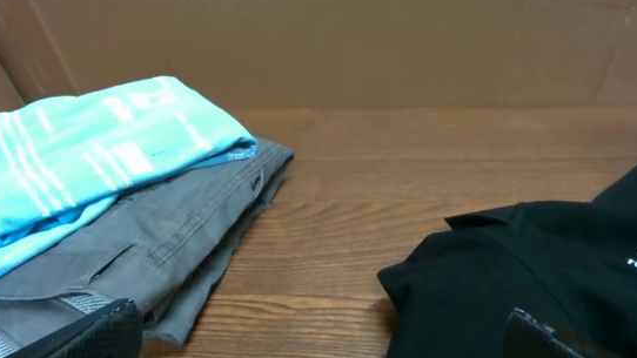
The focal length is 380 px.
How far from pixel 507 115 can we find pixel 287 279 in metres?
0.43

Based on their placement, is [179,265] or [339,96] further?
[339,96]

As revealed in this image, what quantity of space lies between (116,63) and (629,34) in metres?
0.74

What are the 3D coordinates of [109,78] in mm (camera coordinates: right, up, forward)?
(-326, 158, 603)

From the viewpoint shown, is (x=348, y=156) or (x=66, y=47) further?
(x=66, y=47)

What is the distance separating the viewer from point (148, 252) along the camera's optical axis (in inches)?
9.66

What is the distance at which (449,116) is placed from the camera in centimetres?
56.6

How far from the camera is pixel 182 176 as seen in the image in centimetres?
33.4

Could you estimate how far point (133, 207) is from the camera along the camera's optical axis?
29.3 cm

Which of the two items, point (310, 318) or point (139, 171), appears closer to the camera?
point (310, 318)

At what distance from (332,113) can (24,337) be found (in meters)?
0.46

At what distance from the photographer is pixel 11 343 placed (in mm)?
218

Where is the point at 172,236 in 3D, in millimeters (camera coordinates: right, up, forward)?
(-103, -41, 270)

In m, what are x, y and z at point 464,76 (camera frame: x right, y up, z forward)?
(0.219, 0.152, 0.567)

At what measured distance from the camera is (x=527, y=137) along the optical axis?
50.0 centimetres

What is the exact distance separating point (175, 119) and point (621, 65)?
61.1 centimetres

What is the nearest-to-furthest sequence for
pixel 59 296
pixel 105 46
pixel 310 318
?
pixel 59 296
pixel 310 318
pixel 105 46

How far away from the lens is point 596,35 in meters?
0.52

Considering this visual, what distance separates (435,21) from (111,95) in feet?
1.37

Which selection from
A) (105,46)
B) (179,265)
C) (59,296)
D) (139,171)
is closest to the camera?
(59,296)

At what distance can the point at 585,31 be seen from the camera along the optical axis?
1.703ft

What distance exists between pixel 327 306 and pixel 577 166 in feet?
1.16

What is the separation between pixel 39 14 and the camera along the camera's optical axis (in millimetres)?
552
